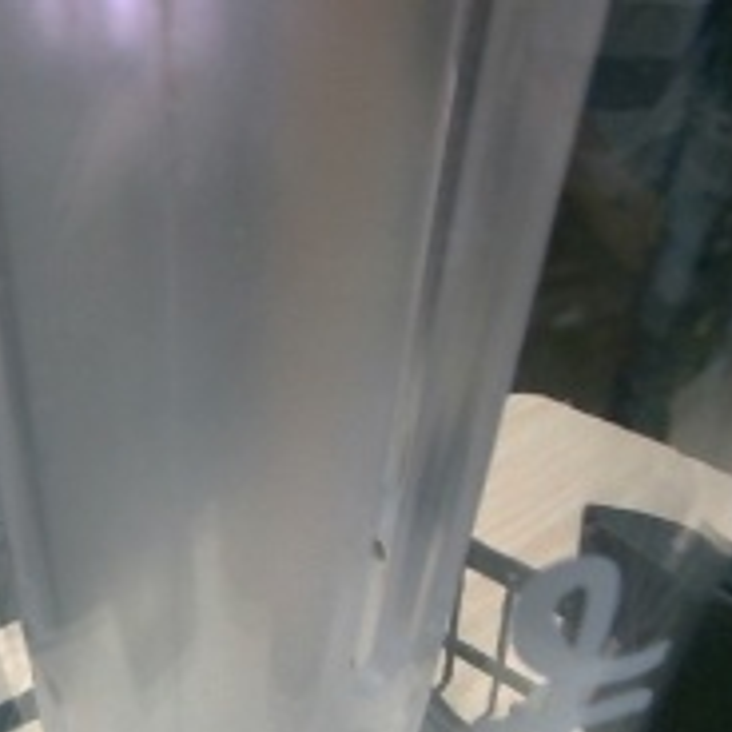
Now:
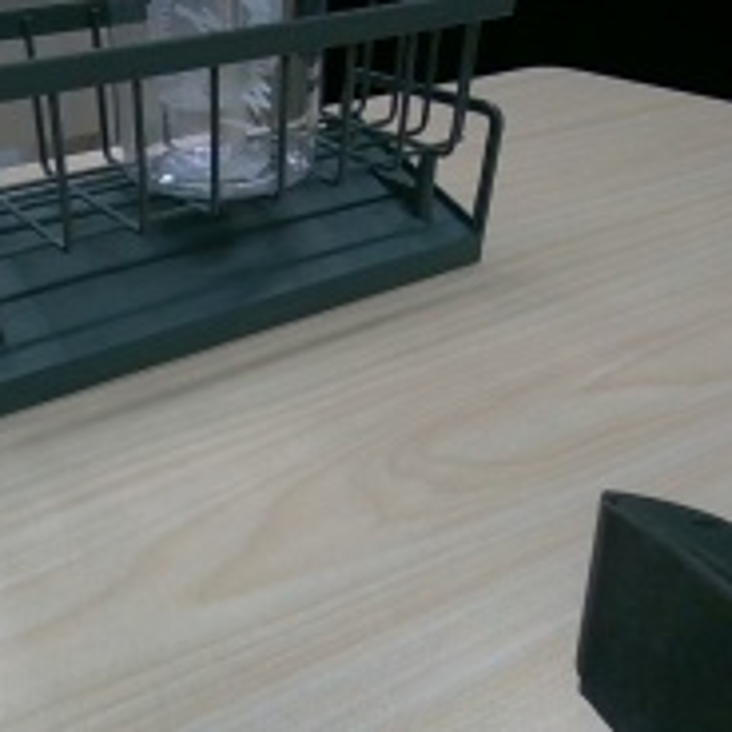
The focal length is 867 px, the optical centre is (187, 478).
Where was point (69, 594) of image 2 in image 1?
out of view
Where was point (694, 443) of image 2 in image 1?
out of view
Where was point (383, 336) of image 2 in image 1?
out of view
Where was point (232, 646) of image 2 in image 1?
out of view
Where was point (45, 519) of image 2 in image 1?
out of view
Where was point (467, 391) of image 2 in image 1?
out of view
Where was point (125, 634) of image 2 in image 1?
out of view
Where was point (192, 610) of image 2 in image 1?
out of view
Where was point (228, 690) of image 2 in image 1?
out of view
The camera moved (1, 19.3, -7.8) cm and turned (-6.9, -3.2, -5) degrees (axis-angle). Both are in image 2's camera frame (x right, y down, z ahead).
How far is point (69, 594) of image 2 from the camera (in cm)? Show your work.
In image 1: out of view, so can't triangulate
Depth ≈ 22.1 cm
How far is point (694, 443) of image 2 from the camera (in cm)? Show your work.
In image 1: out of view, so can't triangulate
Depth ≈ 26.6 cm
